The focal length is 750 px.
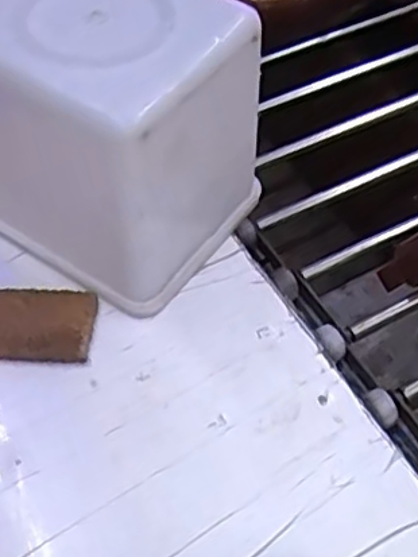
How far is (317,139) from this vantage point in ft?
2.154

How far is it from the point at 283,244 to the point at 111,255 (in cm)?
20.0

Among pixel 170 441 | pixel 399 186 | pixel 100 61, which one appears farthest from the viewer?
pixel 399 186

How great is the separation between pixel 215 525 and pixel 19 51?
0.283 m

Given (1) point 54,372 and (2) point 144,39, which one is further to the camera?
(1) point 54,372

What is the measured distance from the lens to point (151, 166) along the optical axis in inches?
15.77

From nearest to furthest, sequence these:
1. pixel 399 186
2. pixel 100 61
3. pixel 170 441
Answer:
1. pixel 100 61
2. pixel 170 441
3. pixel 399 186

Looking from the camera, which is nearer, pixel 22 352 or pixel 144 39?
pixel 144 39

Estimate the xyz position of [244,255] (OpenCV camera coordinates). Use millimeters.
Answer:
(25, -16, 526)

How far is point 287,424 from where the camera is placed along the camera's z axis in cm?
45.2

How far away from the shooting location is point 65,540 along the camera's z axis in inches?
16.24

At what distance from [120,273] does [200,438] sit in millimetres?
113

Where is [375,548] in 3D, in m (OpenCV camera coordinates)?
(0.091, 0.147, 0.411)

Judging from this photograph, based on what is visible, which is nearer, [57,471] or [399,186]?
[57,471]

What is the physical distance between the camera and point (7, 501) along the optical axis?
426mm

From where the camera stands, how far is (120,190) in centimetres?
41.5

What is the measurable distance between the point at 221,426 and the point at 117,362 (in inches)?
3.06

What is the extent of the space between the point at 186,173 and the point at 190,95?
0.055 meters

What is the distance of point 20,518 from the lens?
41.9cm

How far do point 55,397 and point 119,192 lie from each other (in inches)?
5.28

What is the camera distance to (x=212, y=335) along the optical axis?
1.592 ft

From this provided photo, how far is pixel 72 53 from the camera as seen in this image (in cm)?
40.9

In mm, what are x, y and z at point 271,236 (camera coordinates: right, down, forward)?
(51, -34, 607)
